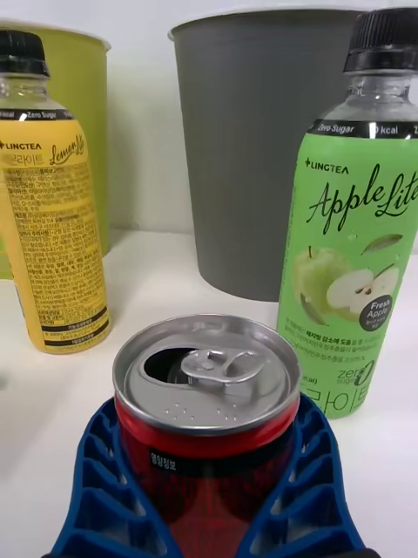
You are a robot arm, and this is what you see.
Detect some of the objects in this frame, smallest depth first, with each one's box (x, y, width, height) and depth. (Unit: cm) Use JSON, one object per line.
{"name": "green plastic bottle", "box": [278, 8, 140, 410], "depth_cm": 15.2}
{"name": "yellow plastic bottle", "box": [0, 30, 110, 324], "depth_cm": 21.4}
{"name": "gray bucket", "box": [172, 10, 186, 291], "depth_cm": 24.3}
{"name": "yellow-green bucket", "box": [0, 20, 110, 258], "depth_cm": 30.7}

